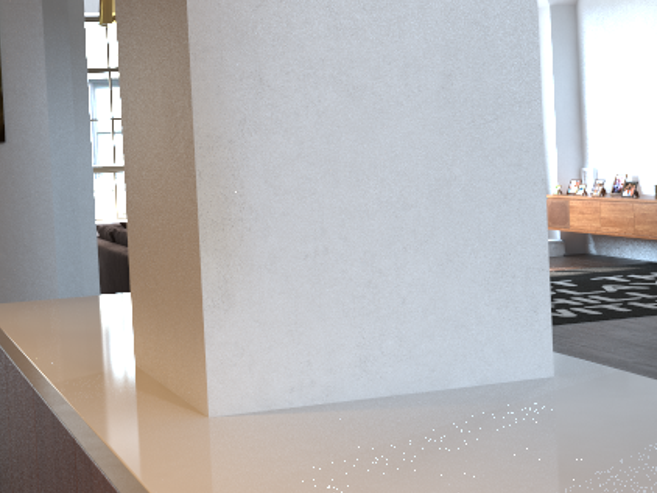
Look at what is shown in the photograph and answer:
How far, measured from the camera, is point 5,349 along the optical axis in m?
3.34

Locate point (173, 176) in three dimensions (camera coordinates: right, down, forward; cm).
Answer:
(-25, -12, 227)

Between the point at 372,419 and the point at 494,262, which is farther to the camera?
the point at 494,262

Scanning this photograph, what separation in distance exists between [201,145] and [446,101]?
1.36 feet

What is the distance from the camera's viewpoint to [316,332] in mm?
2201

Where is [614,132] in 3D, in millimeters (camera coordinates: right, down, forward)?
(2798, -1113, 13408)

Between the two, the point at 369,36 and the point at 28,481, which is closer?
the point at 369,36

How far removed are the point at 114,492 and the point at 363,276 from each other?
530 millimetres

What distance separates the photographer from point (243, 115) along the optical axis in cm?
214

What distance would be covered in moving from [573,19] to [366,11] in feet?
39.8

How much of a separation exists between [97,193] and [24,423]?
33.6 feet

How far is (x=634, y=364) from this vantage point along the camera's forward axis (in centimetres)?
739

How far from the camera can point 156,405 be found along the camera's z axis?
2.28m

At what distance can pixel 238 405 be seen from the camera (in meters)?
2.17

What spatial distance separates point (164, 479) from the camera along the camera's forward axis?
1766mm

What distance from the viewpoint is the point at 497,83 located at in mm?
2279

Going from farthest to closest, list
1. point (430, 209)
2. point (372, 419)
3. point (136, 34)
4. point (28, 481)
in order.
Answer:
point (28, 481) → point (136, 34) → point (430, 209) → point (372, 419)

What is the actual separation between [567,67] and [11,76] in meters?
8.99

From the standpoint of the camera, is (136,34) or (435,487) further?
(136,34)

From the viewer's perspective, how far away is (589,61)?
13.8m

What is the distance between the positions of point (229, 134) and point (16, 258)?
3.95 meters

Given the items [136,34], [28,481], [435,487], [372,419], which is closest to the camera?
[435,487]

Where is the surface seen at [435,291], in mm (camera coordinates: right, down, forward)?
(175, 74, 2263)
